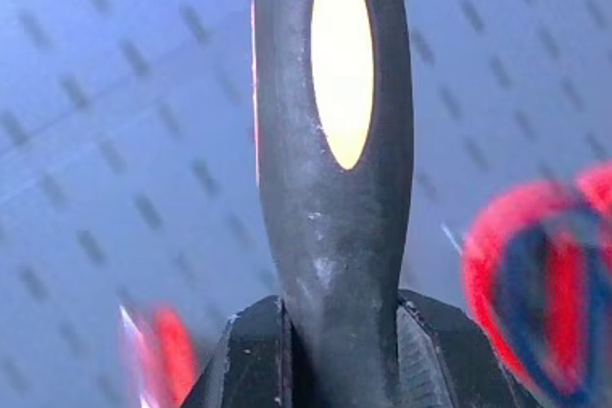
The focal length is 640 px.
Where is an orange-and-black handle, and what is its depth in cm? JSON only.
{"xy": [334, 112], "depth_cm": 9.4}
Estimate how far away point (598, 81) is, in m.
0.29
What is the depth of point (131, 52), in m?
0.25
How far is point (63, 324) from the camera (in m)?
0.26
